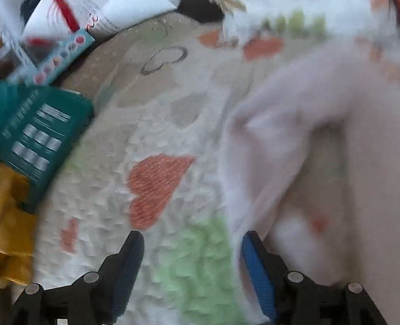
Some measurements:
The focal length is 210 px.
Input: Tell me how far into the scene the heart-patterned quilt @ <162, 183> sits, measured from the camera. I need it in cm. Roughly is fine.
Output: 22
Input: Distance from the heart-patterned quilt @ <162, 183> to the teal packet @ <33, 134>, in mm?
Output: 261
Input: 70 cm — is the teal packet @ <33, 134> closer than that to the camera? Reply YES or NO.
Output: YES
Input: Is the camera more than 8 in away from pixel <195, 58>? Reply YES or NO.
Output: YES
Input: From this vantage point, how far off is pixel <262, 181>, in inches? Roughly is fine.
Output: 7
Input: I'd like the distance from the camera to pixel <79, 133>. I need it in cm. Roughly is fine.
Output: 31
